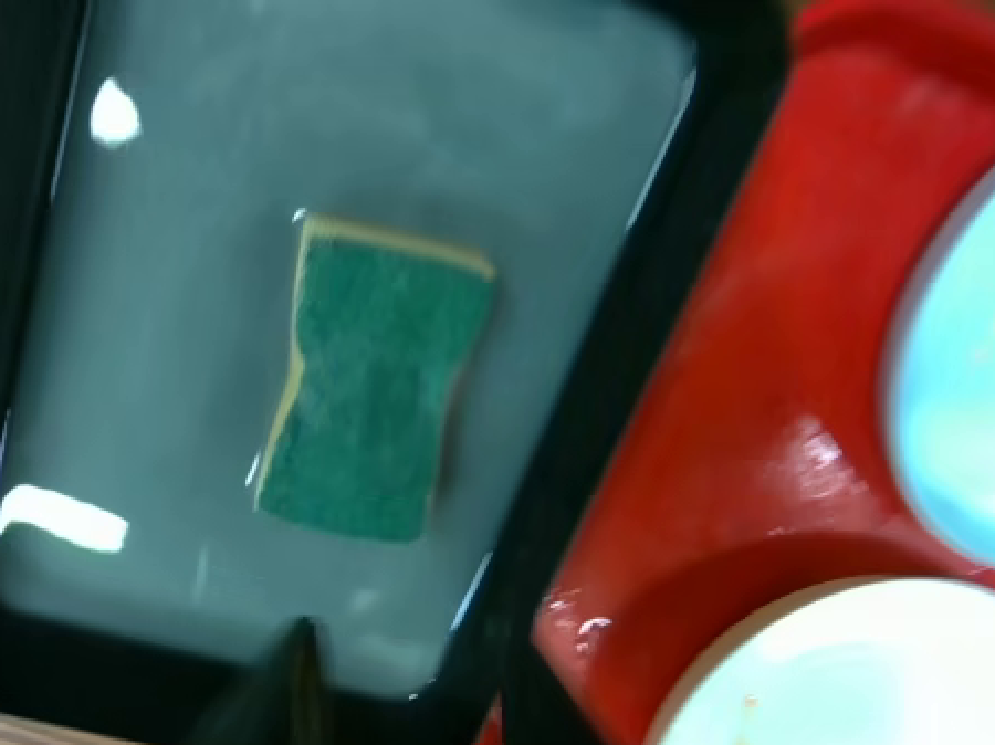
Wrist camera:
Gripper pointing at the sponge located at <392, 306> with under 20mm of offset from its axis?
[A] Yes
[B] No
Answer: [A]
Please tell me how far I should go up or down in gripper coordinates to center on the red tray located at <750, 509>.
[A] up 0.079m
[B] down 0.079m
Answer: [B]
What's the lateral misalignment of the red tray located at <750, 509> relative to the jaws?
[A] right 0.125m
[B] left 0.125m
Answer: [A]
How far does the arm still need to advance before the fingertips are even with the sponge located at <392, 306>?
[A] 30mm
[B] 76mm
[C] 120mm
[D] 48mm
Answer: [C]
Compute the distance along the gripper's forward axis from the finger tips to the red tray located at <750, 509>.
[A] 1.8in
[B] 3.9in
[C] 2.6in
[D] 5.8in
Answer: [D]
